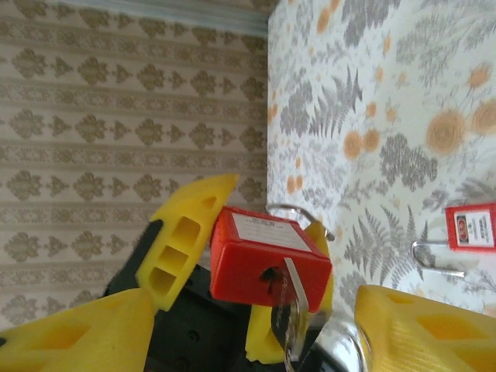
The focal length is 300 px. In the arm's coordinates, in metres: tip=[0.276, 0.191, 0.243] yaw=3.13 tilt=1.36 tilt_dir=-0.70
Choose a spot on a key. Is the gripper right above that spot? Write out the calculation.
Key: pixel (288, 310)
Where the gripper would land: (282, 299)
Error right in the picture ≈ 0.004 m
Error up in the picture ≈ -0.003 m
Picture right, in the arm's axes = (cos(yaw), sin(yaw)) = (cos(3.13), sin(3.13)) = (-1.000, 0.012)
Picture up, in the arm's axes = (-sin(yaw), cos(yaw)) = (-0.012, -1.000)
Move = error right * picture right + error up * picture up = 0.004 * (-1.000, 0.012) + (-0.003) * (-0.012, -1.000) = (-0.004, 0.003) m
Goal = tip + move = (0.276, 0.191) + (-0.004, 0.003) = (0.272, 0.194) m
Distance to move = sqrt((-0.004)^2 + 0.003^2) = 0.005 m
Lined up (within 0.02 m)? 0.005 < 0.02, so yes
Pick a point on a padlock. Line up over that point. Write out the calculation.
Padlock: pixel (267, 260)
Where the gripper would land: (282, 299)
Error right in the picture ≈ -0.001 m
Error up in the picture ≈ 0.012 m
Picture right, in the arm's axes = (cos(yaw), sin(yaw)) = (cos(3.13), sin(3.13)) = (-1.000, 0.012)
Picture up, in the arm's axes = (-sin(yaw), cos(yaw)) = (-0.012, -1.000)
Move = error right * picture right + error up * picture up = -0.001 * (-1.000, 0.012) + 0.012 * (-0.012, -1.000) = (0.001, -0.012) m
Goal = tip + move = (0.276, 0.191) + (0.001, -0.012) = (0.277, 0.179) m
Distance to move = sqrt(0.001^2 + (-0.012)^2) = 0.012 m
Lined up to begin with (within 0.02 m)? 0.012 < 0.02, so yes
